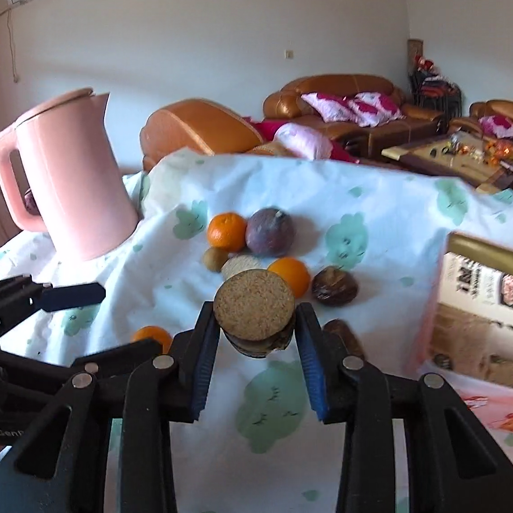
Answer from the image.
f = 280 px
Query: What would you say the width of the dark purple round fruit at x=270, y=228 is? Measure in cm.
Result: 4.8 centimeters, roughly.
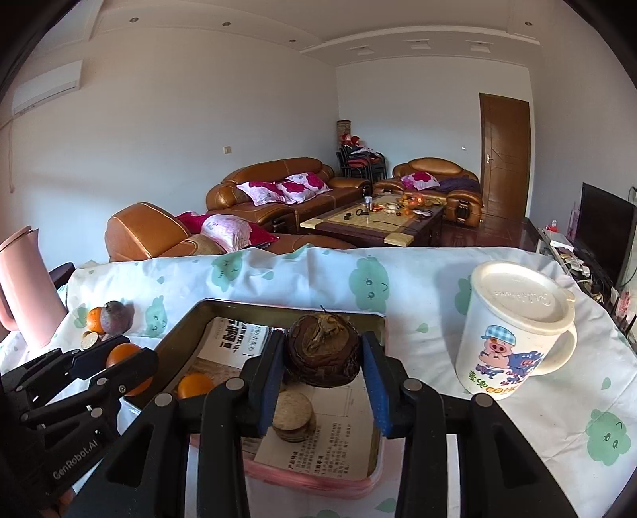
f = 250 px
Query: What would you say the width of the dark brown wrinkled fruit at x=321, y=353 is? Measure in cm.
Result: 3.3 centimeters, roughly.
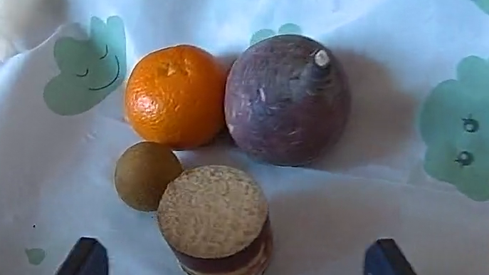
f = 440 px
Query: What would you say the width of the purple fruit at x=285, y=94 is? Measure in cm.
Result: 4.7 centimeters, roughly.
